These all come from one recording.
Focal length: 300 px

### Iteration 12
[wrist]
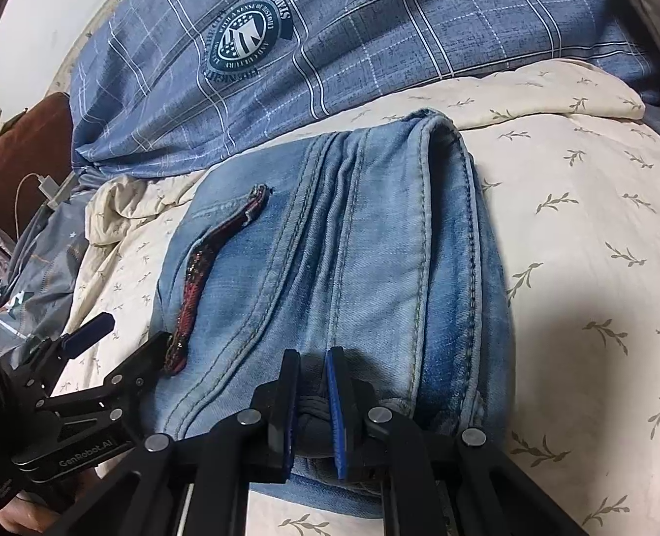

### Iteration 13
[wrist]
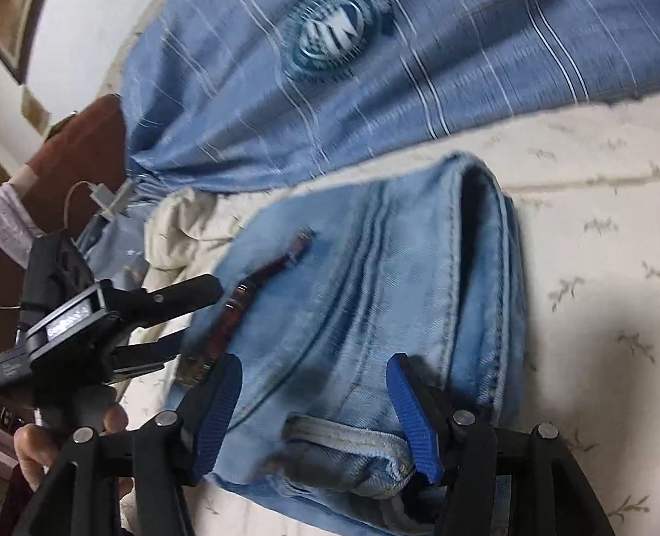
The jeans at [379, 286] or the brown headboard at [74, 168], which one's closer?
the jeans
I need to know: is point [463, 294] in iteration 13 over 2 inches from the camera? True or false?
true
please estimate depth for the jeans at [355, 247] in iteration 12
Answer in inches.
5.4 inches
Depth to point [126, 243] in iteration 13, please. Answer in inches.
18.9 inches
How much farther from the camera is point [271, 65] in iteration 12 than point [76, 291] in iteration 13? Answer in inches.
7.0 inches
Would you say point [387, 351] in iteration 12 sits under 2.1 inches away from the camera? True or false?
false
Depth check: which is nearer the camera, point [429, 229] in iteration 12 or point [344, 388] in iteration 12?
point [344, 388] in iteration 12
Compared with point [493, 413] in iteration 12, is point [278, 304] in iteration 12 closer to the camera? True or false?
false
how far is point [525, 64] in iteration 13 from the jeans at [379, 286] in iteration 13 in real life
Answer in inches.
10.6 inches
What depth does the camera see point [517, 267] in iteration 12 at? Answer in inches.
5.0 inches
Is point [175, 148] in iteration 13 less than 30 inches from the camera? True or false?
true
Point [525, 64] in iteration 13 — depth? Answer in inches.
7.7 inches
